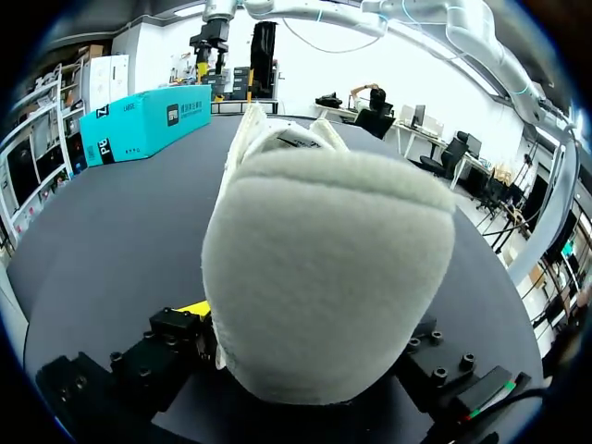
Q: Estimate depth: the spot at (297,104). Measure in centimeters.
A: 256
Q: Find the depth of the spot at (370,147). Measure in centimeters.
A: 53
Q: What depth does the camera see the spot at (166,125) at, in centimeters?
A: 36
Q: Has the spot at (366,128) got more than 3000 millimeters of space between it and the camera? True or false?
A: False
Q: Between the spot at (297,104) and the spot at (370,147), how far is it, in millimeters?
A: 2614
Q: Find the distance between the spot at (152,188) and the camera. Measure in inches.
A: 9
